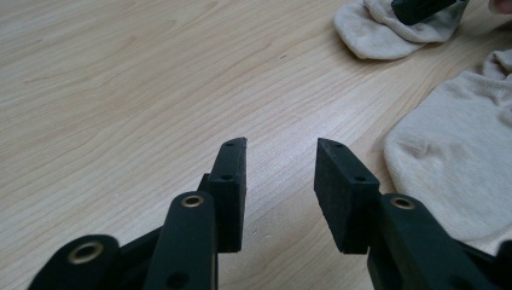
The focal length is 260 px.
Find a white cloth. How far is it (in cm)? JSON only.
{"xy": [376, 35], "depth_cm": 22.0}
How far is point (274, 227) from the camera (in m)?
0.145
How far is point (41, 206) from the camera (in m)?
0.162
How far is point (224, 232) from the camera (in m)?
0.080
